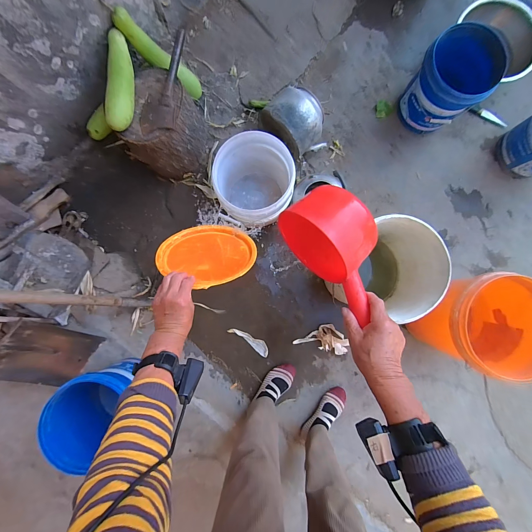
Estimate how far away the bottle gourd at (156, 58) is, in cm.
91.0
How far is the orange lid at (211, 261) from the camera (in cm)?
64.2
